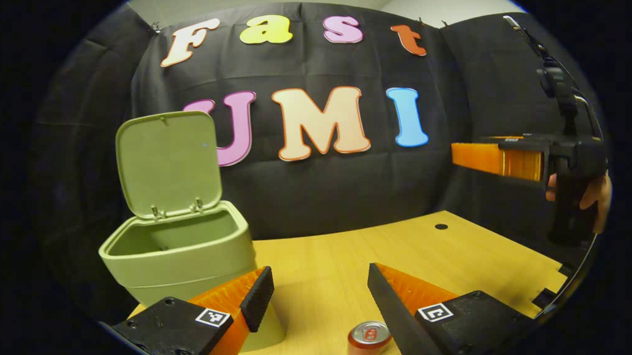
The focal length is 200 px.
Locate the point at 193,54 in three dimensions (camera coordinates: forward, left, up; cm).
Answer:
(56.0, 52.5, 60.1)

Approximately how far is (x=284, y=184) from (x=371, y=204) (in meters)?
0.341

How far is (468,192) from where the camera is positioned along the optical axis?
67.6 cm

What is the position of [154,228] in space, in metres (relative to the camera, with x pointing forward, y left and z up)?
(0.268, 0.303, -0.109)

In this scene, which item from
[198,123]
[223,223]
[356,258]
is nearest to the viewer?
[198,123]

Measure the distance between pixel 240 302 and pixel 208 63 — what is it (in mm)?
874

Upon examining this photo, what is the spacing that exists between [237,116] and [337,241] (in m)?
0.603

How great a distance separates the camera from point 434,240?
1.668ft

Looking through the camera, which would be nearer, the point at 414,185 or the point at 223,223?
the point at 223,223

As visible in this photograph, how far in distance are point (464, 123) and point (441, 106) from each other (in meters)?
0.138

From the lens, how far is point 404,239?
1.820ft

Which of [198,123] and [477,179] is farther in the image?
[477,179]

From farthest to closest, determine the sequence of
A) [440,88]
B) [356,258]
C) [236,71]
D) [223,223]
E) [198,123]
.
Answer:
[440,88], [236,71], [356,258], [223,223], [198,123]

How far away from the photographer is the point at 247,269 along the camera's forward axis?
0.686ft

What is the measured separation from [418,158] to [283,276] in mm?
675

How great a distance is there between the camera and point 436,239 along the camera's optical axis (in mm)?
510

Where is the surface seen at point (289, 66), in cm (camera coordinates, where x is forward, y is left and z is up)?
(64.1, 10.4, 48.0)

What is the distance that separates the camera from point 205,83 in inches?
23.43

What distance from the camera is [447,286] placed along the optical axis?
30.1 cm

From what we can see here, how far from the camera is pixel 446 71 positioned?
2.169 feet

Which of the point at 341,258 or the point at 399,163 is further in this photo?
the point at 399,163

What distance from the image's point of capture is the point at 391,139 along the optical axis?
701 mm

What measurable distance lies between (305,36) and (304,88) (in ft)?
1.004
